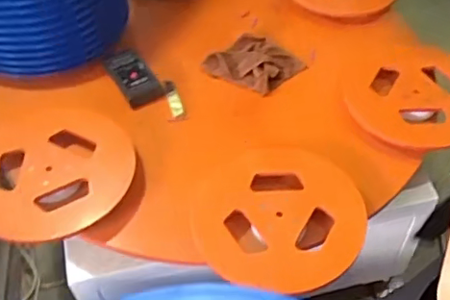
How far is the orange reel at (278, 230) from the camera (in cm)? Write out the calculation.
Edge pixels: (189, 219), (367, 219)
Physical span ≈ 28.6 cm
Span in pixels = 367 - 189 = 178 px
Focal length ≈ 560 px
Depth = focal length × physical span / span in pixels = 560 × 28.6 / 178 = 90.0 cm
